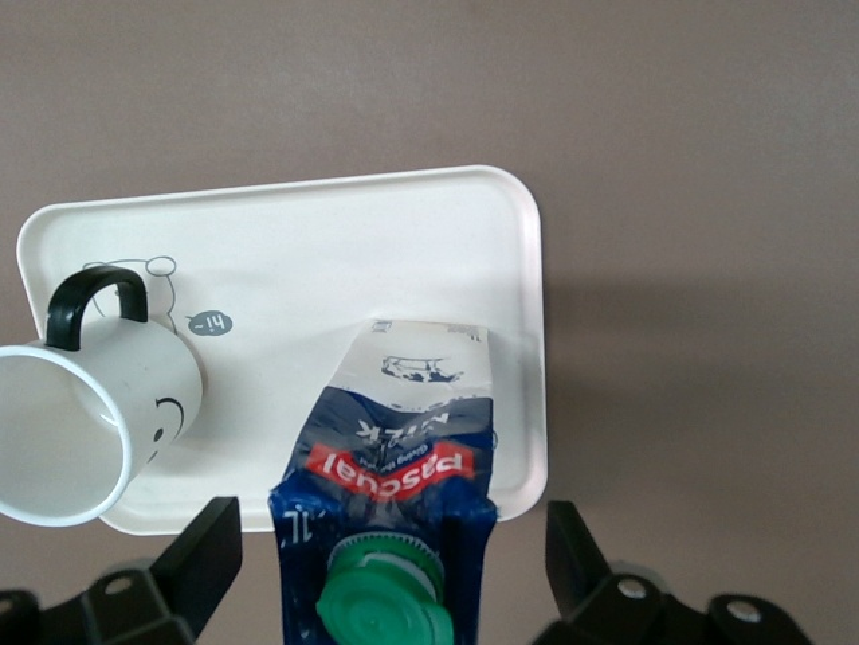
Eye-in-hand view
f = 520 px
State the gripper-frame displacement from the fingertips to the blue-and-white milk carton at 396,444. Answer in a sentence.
For the tool tip to get to the blue-and-white milk carton at 396,444, move it 0.1 cm to the left, 1.7 cm up and 1.5 cm forward.
